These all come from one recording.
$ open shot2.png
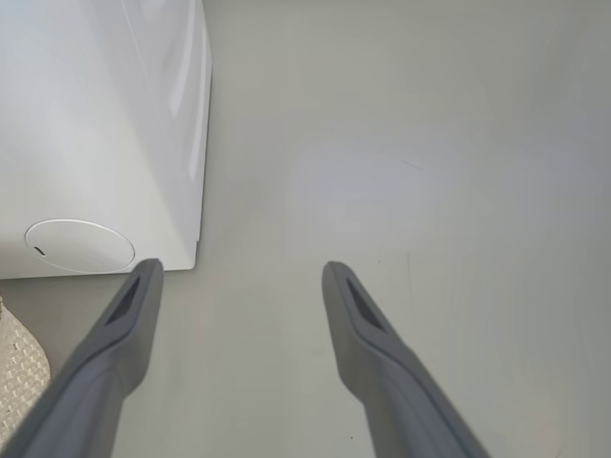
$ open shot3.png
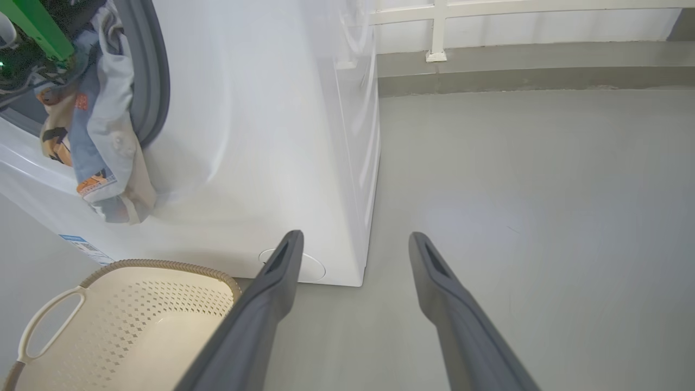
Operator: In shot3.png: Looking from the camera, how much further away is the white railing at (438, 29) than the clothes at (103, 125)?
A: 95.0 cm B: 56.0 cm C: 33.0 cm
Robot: B
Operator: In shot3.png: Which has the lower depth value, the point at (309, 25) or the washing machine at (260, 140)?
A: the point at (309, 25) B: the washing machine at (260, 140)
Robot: A
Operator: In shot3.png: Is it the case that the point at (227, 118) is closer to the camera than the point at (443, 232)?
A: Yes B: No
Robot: A
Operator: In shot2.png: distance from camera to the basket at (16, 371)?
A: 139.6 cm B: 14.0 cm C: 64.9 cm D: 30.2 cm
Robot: D
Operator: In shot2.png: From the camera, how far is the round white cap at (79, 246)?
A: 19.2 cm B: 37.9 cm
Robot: B
